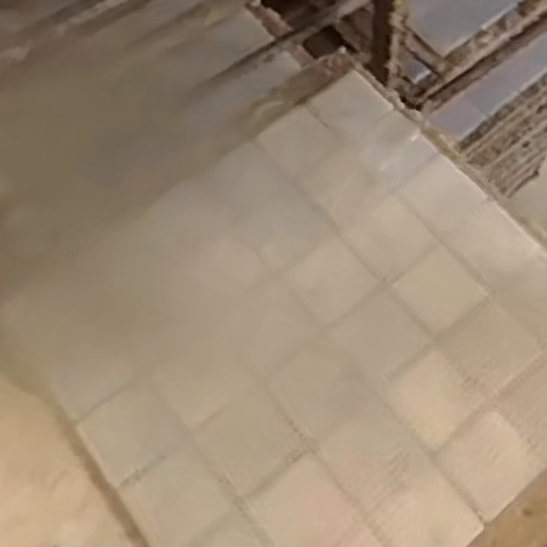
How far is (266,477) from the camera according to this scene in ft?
1.469

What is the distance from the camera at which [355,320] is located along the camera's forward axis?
483 millimetres

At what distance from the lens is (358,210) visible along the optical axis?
0.510 m

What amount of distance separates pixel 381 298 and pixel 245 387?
10.0 centimetres

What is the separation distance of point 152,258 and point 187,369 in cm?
8.2

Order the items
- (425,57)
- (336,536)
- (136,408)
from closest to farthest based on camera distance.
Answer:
(336,536) < (136,408) < (425,57)

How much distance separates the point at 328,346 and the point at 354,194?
107 millimetres

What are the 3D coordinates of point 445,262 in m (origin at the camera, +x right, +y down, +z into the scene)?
(0.112, -0.007, 0.488)

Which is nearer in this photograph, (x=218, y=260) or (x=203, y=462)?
(x=203, y=462)

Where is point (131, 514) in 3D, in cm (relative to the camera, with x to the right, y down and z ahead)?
(-7.6, 13.2, 44.8)

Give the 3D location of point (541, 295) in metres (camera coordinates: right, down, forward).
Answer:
(0.171, 0.014, 0.471)

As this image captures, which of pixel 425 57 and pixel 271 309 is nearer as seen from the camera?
pixel 271 309

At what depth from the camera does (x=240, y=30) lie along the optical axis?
65.2cm

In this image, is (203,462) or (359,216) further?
(359,216)

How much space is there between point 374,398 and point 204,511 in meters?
0.114

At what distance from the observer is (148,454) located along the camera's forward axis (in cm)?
46.1

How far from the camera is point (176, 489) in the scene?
0.451m

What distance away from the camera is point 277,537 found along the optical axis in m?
0.434

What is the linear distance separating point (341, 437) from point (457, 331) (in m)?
0.097

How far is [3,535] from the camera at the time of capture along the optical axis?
118.6 centimetres

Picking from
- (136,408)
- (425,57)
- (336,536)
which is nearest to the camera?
(336,536)

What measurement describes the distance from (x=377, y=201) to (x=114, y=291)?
18.2 centimetres

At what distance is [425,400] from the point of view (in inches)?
18.00
